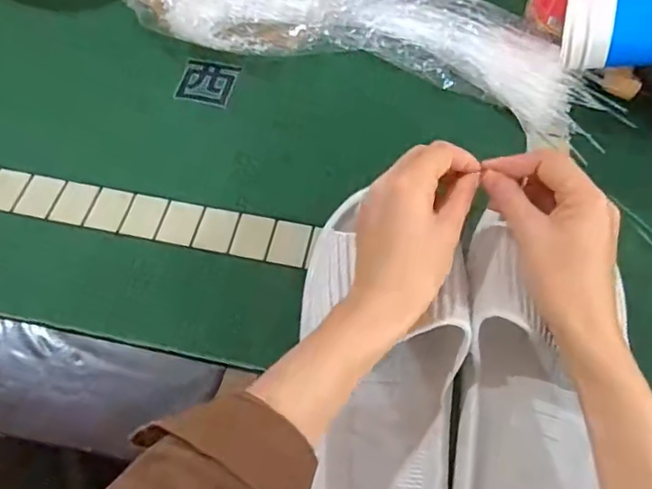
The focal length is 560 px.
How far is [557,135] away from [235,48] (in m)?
0.32

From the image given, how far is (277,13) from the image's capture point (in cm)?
54.5

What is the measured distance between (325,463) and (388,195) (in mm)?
171

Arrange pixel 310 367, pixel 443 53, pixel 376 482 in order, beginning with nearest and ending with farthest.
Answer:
1. pixel 310 367
2. pixel 376 482
3. pixel 443 53

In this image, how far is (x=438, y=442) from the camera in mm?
365

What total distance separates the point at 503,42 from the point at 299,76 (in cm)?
21.4

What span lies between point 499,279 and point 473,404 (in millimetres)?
83

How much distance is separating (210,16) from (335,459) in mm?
407

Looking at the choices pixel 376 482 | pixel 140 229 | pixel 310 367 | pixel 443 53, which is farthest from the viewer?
pixel 443 53

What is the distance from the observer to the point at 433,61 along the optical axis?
0.53 metres

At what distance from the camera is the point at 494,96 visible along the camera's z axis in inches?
20.20

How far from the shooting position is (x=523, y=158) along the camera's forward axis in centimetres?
37.1

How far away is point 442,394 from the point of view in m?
0.37

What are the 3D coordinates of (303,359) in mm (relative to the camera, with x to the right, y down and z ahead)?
(-12, 65, 329)

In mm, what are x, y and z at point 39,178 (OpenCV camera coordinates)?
(-248, -59, 494)

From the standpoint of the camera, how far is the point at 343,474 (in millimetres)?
361

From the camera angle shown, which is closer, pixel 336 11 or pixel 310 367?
pixel 310 367

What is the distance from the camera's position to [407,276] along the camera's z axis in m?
0.35

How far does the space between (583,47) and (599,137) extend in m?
0.09

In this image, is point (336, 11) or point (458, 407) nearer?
point (458, 407)

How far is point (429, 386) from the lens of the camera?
37.6 centimetres

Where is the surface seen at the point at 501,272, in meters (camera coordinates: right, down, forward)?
(0.119, 0.018, 0.381)
